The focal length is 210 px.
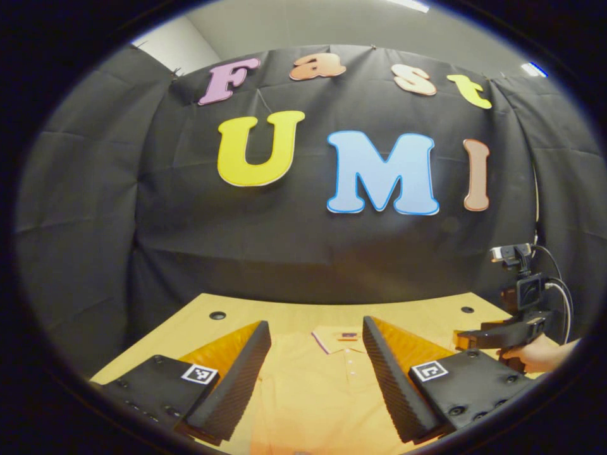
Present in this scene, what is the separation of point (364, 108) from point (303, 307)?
2.788 feet

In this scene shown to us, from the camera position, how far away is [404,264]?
2.050 ft

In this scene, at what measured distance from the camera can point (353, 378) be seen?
30.4cm

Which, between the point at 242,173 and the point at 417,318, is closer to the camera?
the point at 417,318

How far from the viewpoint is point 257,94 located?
67.3cm

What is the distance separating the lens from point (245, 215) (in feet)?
2.268

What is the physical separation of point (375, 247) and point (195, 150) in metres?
0.837

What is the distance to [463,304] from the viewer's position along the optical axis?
53.1cm

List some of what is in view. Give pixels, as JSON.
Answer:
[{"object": "shirt", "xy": [316, 392]}]

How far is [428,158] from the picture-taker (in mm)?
573

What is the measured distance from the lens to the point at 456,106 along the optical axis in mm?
512

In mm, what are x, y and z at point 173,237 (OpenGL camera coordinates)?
(-562, -46, -744)

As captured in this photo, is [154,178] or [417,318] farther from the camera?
[154,178]

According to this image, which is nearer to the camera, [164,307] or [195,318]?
[195,318]

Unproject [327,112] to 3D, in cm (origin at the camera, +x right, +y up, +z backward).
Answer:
(8.0, 48.1, -63.1)

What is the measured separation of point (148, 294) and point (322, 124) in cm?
124.3

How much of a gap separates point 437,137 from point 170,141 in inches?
45.81

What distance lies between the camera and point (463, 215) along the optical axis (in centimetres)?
57.0
